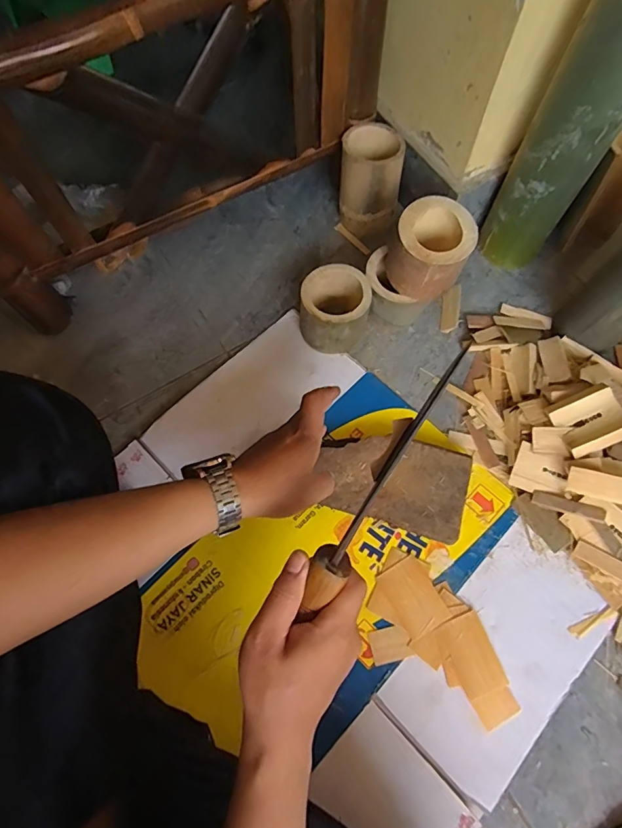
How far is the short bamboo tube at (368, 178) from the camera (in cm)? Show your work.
Edge pixels: (381, 122), (368, 247)
Real span ≈ 18.5 cm
Apparent span = sqrt((381 - 368)^2 + (247 - 122)^2) = 126 px
Focal length ≈ 450 px
Depth = focal length * real span / apparent span = 450 * 18.5 / 126 = 66.1 cm
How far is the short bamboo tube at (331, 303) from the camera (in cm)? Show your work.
Edge pixels: (335, 264), (335, 354)
Real span ≈ 12.0 cm
Apparent span = 354 - 264 = 90 px
Depth = focal length * real span / apparent span = 450 * 12.0 / 90 = 60.0 cm
